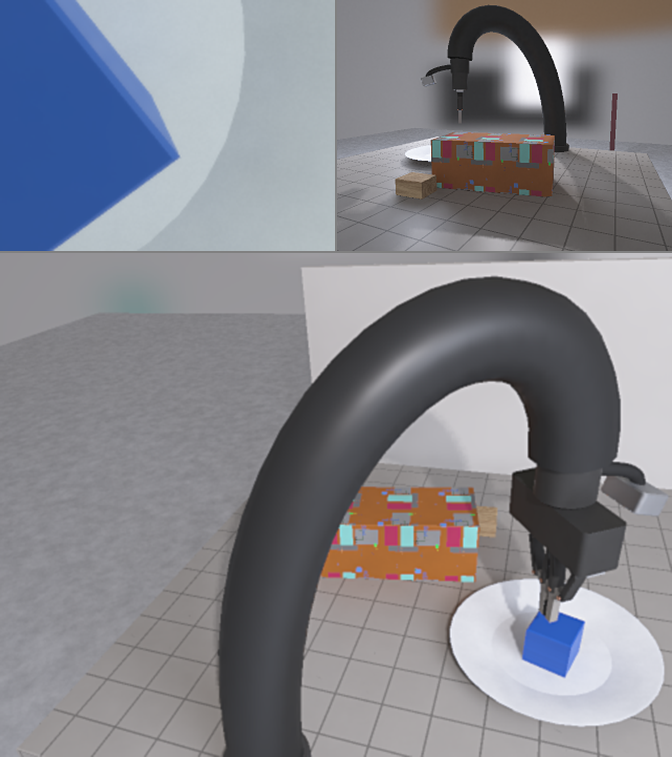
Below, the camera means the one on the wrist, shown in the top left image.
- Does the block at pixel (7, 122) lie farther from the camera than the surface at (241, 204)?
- No.
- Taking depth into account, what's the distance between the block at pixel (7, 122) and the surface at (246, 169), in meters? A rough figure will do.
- About 0.08 m.
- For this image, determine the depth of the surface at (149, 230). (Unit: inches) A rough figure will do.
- About 9 in.
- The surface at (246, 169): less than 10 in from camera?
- Yes.
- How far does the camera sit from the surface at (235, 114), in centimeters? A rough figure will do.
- About 22 cm.
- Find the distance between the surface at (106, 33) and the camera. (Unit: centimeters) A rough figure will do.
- About 21 cm.
